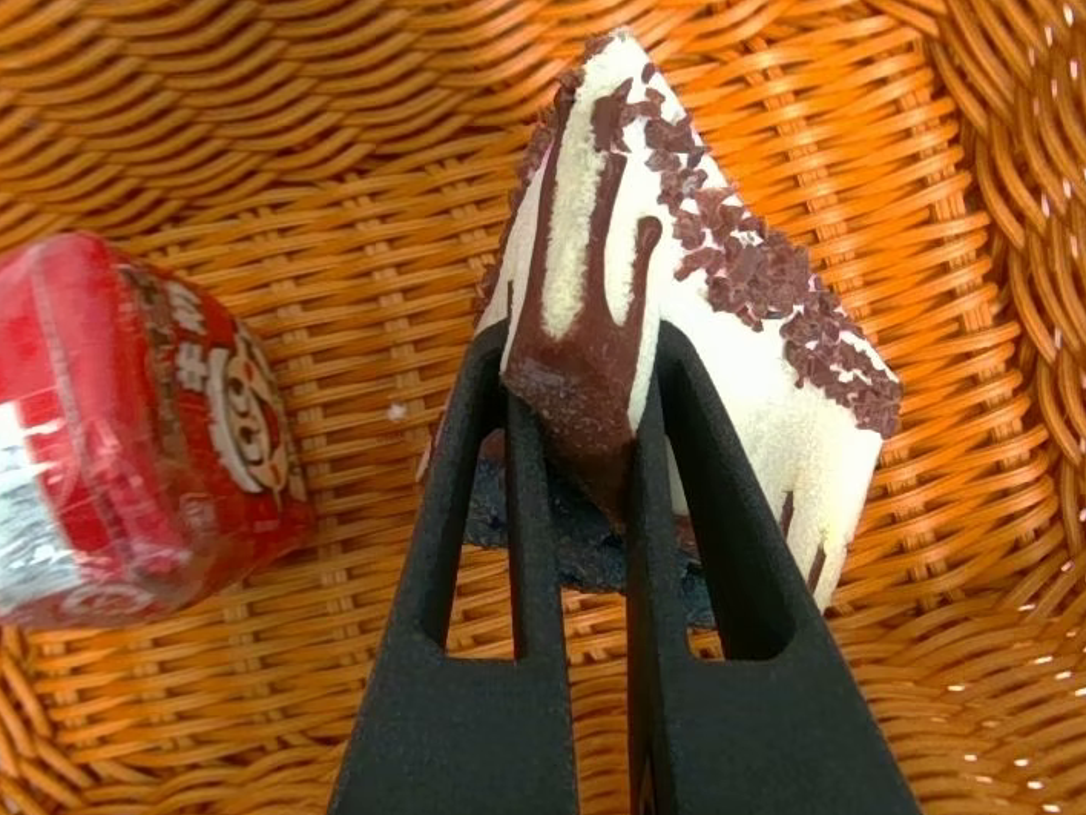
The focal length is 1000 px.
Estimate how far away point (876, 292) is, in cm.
19.7
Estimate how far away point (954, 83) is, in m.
0.192
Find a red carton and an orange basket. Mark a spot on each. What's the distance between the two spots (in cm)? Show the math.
Red carton: pixel (109, 404), depth ≈ 12.7 cm
Orange basket: pixel (1057, 59), depth ≈ 16.9 cm
Difference across the image ≈ 15.7 cm
Depth difference = 16.9 - 12.7 = 4.2 cm
Distance = sqrt(difference across the image^2 + depth difference^2) = sqrt(15.7^2 + 4.2^2) = 16.3 cm
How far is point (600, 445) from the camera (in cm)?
11.0
